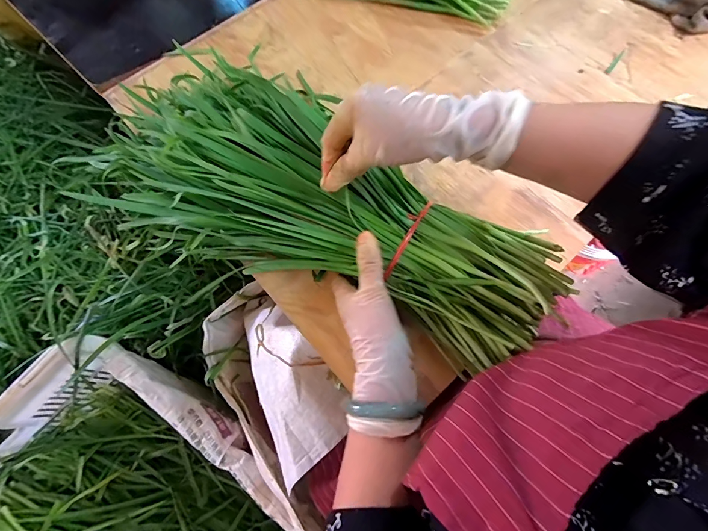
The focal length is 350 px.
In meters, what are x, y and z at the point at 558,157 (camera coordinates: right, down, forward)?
(0.151, -0.080, 0.258)

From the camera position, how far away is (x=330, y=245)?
333 millimetres

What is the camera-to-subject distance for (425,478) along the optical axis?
0.215 m

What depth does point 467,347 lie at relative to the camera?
329mm

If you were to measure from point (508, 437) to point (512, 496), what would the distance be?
42mm

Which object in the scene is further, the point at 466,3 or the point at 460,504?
the point at 466,3

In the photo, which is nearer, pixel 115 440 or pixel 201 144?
pixel 201 144

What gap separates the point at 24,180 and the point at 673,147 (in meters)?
0.978

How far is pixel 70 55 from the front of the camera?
559 millimetres

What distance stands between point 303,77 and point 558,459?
535 millimetres

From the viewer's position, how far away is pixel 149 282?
0.602 m

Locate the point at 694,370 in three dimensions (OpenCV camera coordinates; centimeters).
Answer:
(18.1, 5.6, 18.6)

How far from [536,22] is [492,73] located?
0.445 feet

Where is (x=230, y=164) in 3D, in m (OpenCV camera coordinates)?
(-0.128, -0.105, 0.364)

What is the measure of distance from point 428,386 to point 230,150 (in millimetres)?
326

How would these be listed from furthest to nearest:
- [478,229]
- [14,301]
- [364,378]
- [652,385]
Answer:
[14,301]
[478,229]
[364,378]
[652,385]

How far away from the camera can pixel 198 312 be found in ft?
1.965

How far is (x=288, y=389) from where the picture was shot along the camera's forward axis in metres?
0.405

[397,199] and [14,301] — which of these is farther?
[14,301]

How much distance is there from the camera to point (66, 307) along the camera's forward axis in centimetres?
66.6

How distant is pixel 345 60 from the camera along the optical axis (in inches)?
20.73

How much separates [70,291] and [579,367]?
78.9 centimetres

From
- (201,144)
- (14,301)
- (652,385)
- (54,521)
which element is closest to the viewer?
(652,385)
